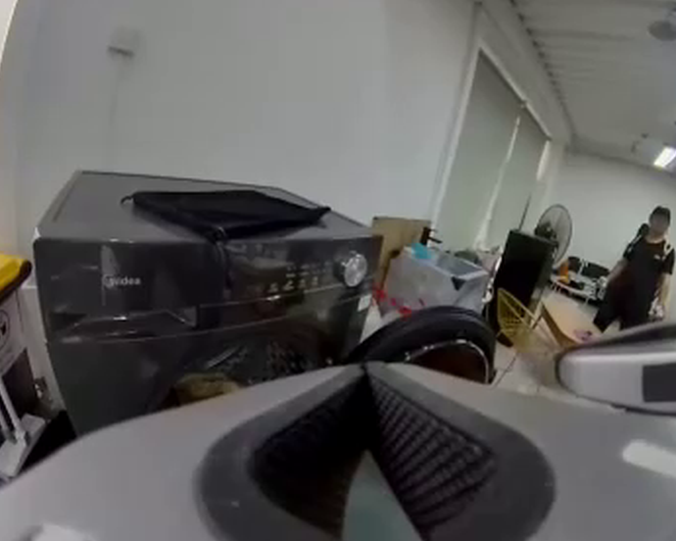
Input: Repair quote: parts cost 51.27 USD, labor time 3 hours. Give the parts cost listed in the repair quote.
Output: 51.27 USD
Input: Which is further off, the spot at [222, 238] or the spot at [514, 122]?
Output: The spot at [514, 122].
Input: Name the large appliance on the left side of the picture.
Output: A front-loading washing machine
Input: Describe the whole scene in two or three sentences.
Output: A dark Midea washing machine with a black cloth item on top stands against a white wall, with part of the gripper visible in the foreground. To the right are boxes, a clear plastic bin, a fan and tall windows with blinds. A person in dark clothes stands in the background of the bright room.
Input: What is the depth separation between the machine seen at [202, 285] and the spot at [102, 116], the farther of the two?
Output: 30.8 cm.
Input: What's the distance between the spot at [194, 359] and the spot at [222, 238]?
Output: 19.3 cm.
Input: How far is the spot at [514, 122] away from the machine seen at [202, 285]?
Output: 366.2 cm.
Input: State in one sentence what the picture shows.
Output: A gripper-mounted camera view of a bright white room with a dark washing machine, assorted items along the wall and a person in the background.
